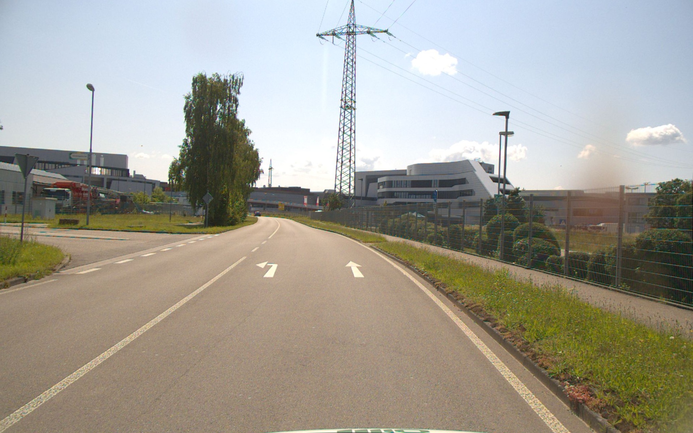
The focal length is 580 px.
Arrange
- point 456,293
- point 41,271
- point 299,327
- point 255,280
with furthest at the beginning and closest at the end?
1. point 41,271
2. point 255,280
3. point 456,293
4. point 299,327

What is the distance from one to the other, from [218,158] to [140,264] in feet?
129

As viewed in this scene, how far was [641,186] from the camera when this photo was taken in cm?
1160

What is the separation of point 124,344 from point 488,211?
16570 millimetres

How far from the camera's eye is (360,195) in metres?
59.6

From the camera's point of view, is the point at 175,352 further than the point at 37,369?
Yes

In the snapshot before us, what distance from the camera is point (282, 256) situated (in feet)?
70.1

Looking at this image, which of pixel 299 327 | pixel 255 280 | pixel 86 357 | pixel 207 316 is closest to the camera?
pixel 86 357

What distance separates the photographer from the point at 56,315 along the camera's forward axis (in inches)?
334

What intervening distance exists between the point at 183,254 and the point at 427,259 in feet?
31.8

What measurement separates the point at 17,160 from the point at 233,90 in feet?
128

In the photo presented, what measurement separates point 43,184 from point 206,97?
80.7ft

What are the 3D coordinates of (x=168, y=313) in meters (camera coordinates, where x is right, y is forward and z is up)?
(-2.81, 8.92, -1.47)

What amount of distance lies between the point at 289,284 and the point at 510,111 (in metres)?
11.4

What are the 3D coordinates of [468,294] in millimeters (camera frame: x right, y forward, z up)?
(2015, 10112, -1352)

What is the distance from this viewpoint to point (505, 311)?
324 inches

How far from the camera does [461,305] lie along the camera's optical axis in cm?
977

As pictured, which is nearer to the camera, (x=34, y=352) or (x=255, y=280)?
(x=34, y=352)

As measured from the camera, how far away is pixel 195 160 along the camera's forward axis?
56.9 m

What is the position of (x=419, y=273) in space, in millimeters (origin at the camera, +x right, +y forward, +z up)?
(1744, 15095, -1494)

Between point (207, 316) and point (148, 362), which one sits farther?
point (207, 316)

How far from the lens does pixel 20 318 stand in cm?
835

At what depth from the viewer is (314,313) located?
29.7ft
